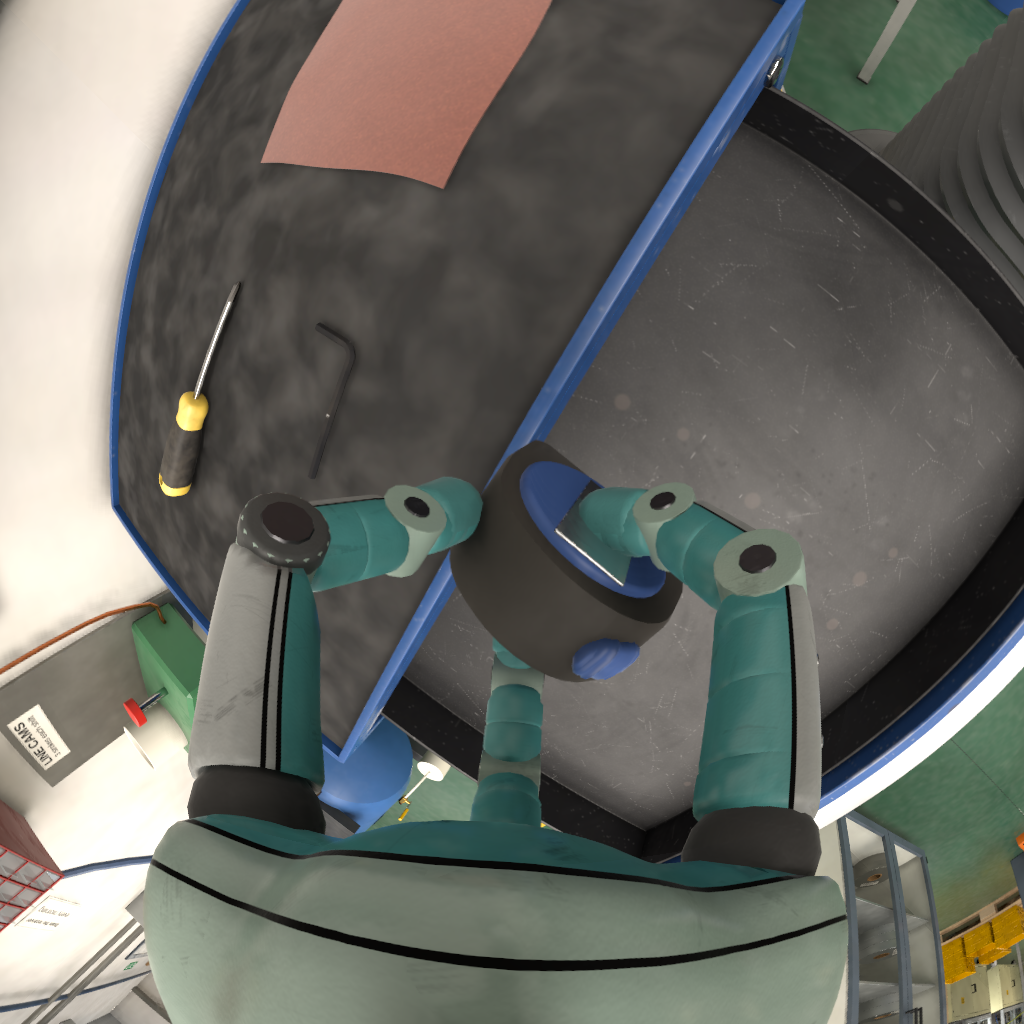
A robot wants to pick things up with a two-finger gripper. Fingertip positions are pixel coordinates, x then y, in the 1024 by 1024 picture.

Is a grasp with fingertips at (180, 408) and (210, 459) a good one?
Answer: Yes

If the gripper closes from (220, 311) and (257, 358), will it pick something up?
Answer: No

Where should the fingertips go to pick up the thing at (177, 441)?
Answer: [[192, 380], [216, 409]]

